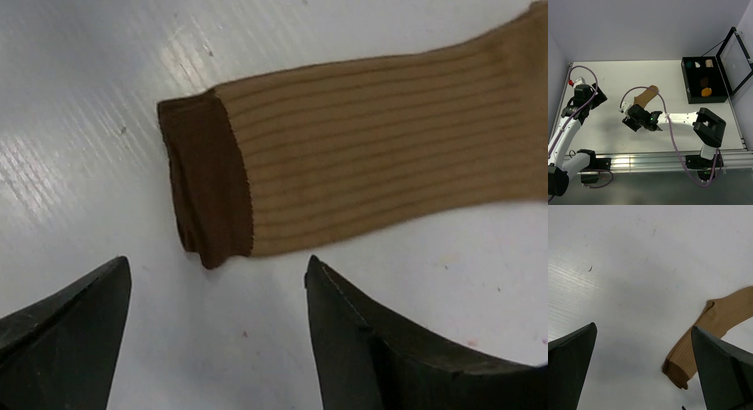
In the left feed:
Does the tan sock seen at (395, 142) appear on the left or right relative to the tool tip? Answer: Right
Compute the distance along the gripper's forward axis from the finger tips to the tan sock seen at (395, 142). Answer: 7.8 cm
